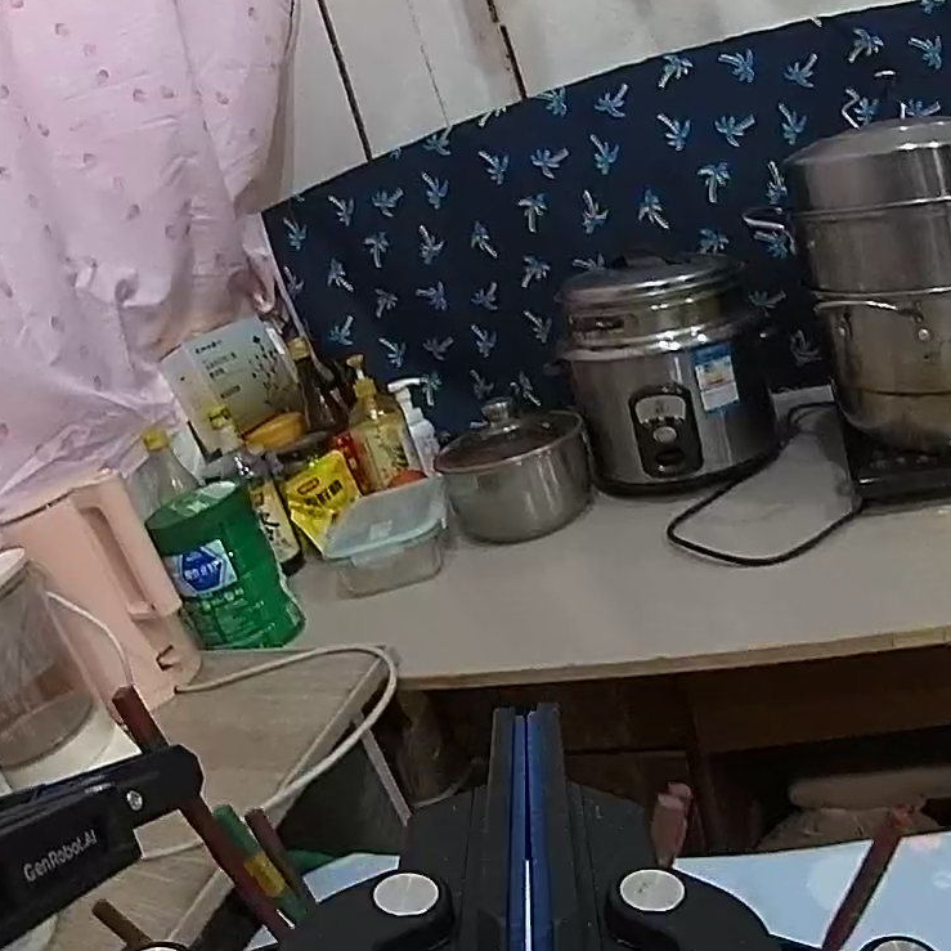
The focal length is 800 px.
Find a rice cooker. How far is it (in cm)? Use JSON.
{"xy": [660, 355], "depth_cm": 85.4}
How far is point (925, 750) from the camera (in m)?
1.017
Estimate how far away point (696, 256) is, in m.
0.889
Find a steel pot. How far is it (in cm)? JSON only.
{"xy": [517, 478], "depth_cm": 91.7}
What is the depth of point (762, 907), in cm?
42.5
